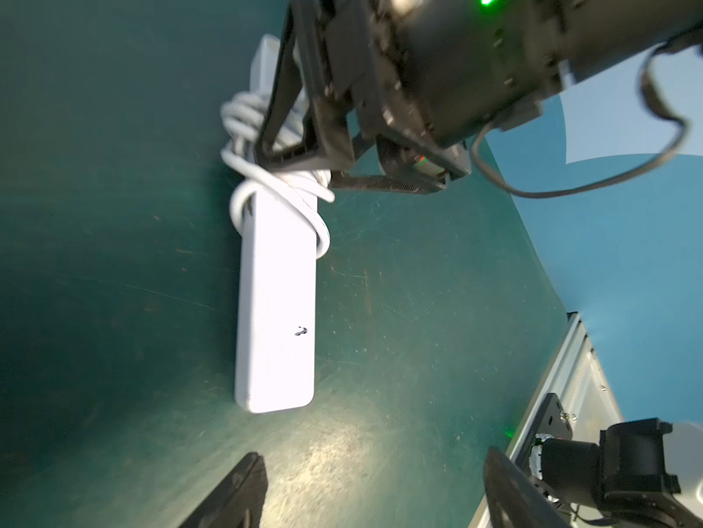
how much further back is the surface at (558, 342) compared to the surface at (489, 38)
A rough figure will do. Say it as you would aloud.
Thirty-four centimetres.
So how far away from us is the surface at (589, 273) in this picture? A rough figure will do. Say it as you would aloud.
Forty-eight centimetres.
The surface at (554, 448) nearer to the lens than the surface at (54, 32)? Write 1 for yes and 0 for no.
0
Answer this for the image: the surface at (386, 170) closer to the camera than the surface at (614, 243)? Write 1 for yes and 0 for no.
1
